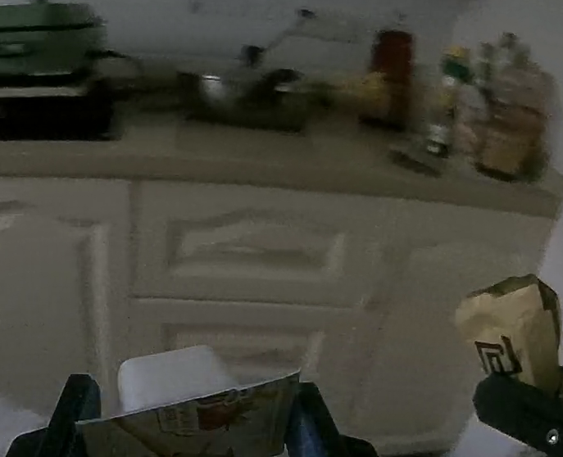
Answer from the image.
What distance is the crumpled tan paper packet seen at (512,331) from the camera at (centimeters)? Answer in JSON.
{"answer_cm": 17.2}
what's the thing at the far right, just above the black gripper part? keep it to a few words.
a crumpled tan paper packet
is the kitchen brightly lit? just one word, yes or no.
no
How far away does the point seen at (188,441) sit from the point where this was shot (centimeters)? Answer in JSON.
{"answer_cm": 10.6}
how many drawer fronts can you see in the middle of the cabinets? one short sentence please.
there are two drawer fronts.
